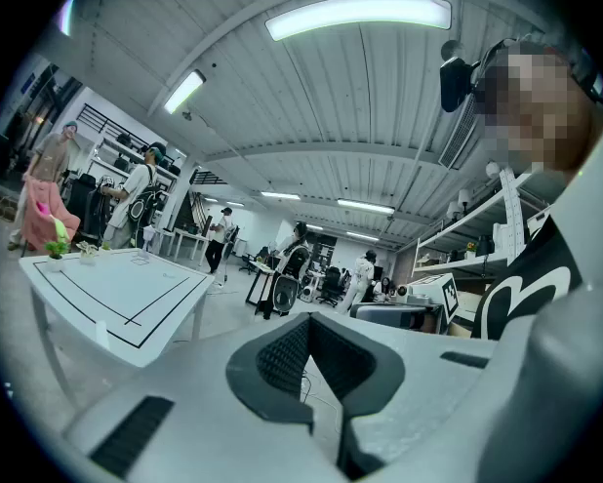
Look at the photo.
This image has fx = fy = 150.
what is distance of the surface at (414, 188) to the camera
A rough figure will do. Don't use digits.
two hundred thirty-four centimetres
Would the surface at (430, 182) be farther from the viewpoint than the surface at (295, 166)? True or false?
false
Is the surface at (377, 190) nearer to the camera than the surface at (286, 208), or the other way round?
the surface at (377, 190)
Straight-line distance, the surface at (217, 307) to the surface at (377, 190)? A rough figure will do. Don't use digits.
three hundred seventy-seven centimetres
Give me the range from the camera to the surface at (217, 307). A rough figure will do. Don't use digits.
two hundred four centimetres
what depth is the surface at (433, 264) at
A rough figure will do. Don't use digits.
one hundred seventy-four centimetres
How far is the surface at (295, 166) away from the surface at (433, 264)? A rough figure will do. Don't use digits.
three hundred seventeen centimetres
